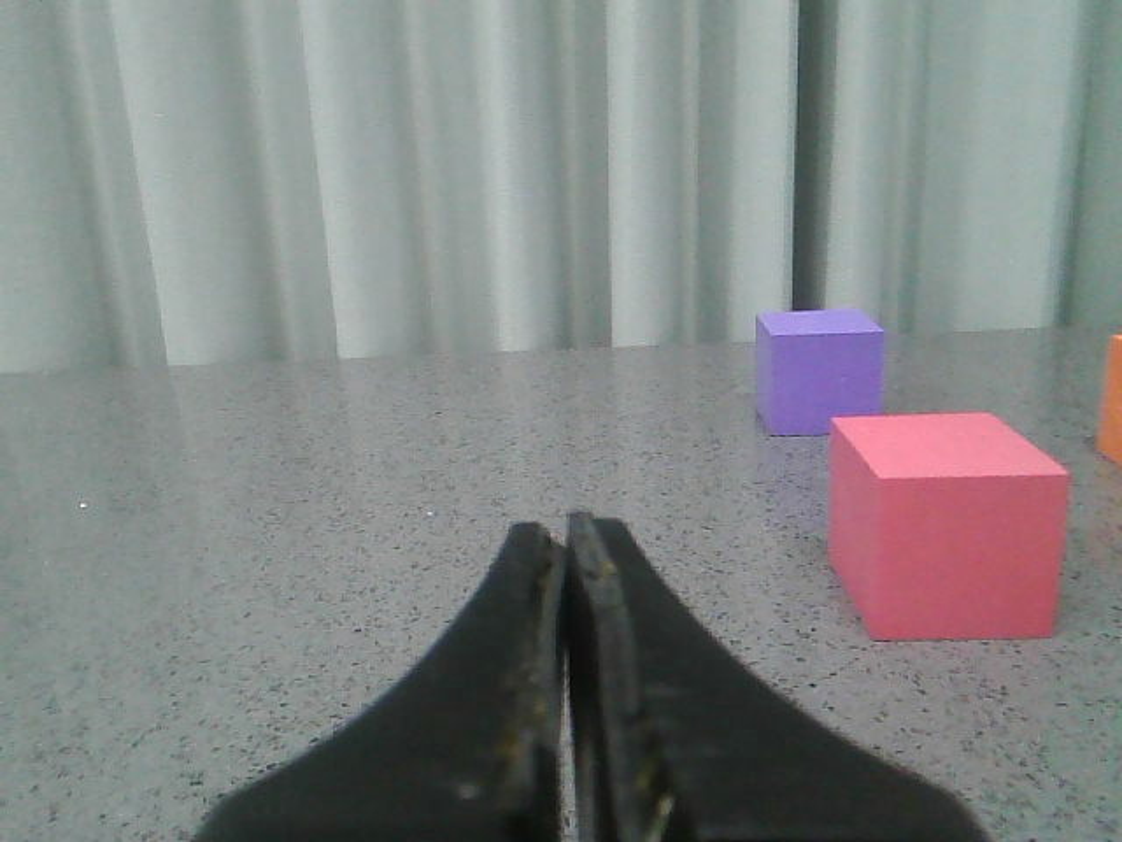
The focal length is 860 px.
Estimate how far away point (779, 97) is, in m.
0.658
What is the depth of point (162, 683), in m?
0.295
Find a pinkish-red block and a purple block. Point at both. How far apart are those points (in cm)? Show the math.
Pinkish-red block: at (949, 504), depth ≈ 28.2 cm
Purple block: at (819, 358), depth ≈ 47.6 cm
Difference in the image plane ≈ 5.5 cm
Depth difference = 47.6 − 28.2 = 19.4 cm
Straight-line distance = √(difference in the image plane² + depth difference²) = √(5.5² + 19.4²) = 20.2 cm
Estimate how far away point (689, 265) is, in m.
0.718
